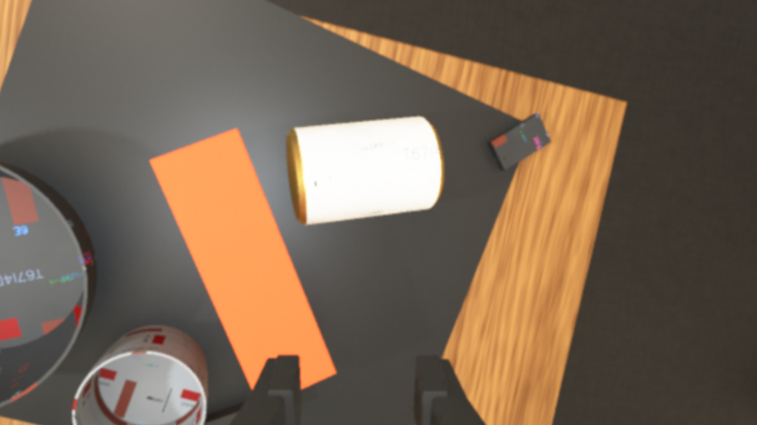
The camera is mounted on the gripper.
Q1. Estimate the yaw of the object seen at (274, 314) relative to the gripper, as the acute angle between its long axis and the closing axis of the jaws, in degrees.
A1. 70

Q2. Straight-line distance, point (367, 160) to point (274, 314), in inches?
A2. 5.0

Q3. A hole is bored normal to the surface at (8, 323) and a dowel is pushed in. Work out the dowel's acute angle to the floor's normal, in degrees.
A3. 0

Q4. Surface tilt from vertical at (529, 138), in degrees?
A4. 90

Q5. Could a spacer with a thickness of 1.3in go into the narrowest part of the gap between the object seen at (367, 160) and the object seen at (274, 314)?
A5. nope

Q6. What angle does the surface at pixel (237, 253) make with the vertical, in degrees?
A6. 90

